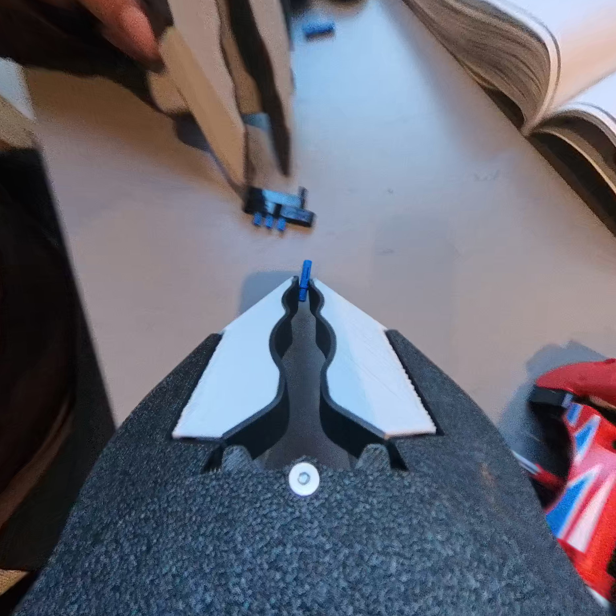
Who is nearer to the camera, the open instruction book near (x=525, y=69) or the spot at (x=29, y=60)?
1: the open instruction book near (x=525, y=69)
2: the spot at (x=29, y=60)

1

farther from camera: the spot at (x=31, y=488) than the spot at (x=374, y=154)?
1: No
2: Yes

2

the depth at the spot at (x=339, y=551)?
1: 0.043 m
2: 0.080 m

1

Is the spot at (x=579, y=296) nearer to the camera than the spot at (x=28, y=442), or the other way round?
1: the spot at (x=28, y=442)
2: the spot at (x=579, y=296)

2

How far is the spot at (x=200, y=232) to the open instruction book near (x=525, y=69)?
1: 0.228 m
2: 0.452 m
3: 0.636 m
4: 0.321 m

1

